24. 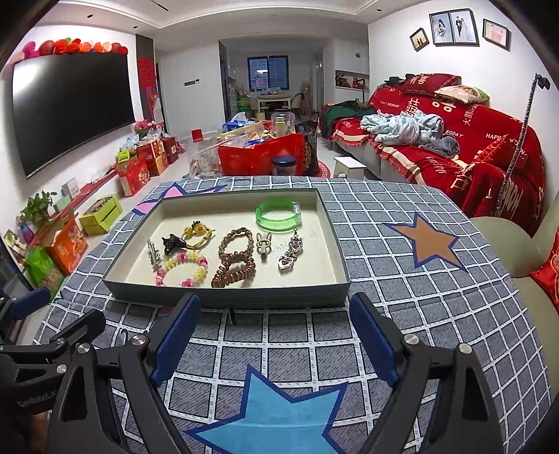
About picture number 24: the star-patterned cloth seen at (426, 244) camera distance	279 mm
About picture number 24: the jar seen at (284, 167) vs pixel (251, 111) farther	pixel (251, 111)
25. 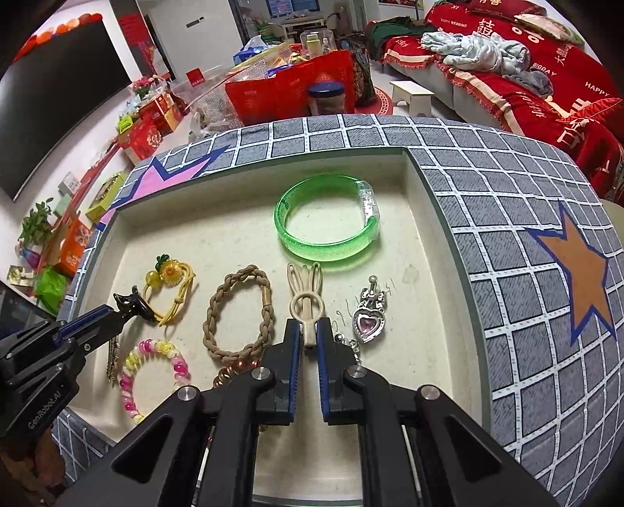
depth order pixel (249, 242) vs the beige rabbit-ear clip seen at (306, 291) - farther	pixel (249, 242)
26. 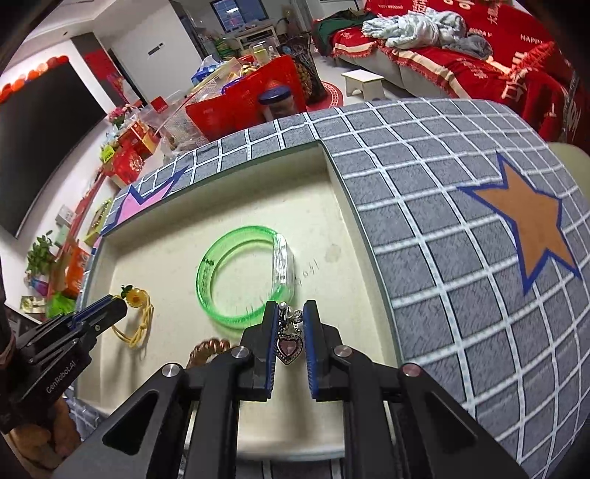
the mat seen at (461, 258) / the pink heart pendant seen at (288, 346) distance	129 mm
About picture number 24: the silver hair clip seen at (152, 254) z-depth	278 mm
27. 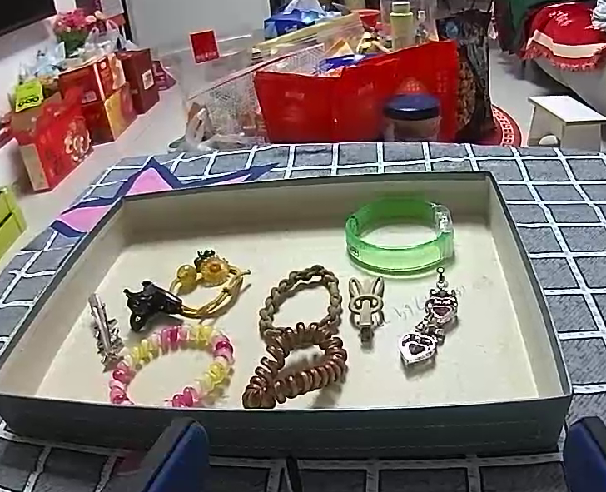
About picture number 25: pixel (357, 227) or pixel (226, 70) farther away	pixel (226, 70)
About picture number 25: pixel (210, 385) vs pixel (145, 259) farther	pixel (145, 259)
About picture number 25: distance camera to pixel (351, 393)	73 mm
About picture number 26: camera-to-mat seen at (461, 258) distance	124 mm
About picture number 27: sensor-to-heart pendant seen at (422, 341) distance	255 mm
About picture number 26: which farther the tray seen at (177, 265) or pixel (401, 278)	the tray seen at (177, 265)
